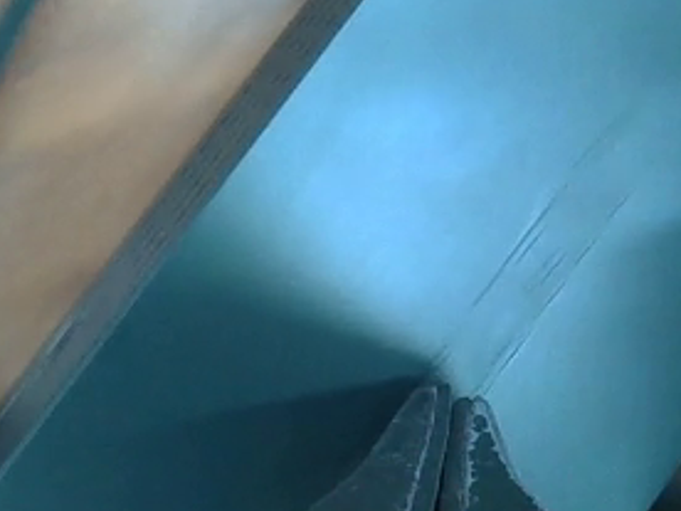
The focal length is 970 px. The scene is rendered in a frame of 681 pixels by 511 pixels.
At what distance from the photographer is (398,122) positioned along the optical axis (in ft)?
0.453

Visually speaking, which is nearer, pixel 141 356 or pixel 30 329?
pixel 141 356

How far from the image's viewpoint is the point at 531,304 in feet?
0.497

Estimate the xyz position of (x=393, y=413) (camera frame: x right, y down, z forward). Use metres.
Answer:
(0.008, 0.024, 0.148)

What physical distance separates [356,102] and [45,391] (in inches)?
2.30

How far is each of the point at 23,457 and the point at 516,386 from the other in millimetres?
72

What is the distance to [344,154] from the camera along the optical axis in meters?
0.137

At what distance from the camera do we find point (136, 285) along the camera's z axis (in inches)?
5.37

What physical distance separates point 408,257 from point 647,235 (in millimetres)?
42

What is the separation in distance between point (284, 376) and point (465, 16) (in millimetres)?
58

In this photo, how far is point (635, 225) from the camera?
15.3 cm

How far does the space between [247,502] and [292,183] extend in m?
0.048

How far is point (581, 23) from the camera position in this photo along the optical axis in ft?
0.467

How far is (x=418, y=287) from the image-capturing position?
0.477 feet

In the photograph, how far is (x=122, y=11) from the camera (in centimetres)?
14.9

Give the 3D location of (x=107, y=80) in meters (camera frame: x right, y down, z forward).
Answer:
(-0.034, -0.026, 0.151)

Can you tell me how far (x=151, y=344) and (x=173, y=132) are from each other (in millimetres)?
37

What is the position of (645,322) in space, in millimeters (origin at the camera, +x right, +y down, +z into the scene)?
(52, 11, 159)

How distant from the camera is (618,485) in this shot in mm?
165
